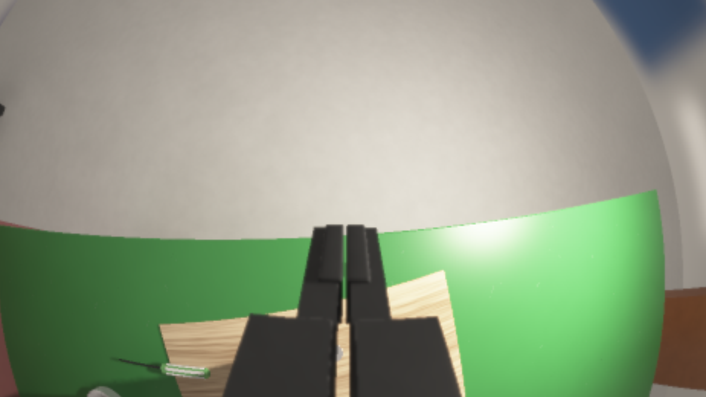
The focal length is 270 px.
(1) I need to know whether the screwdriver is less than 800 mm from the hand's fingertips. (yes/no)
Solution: Yes
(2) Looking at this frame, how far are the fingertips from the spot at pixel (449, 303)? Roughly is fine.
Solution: Approximately 301 mm
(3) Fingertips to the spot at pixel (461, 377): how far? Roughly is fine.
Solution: Approximately 368 mm
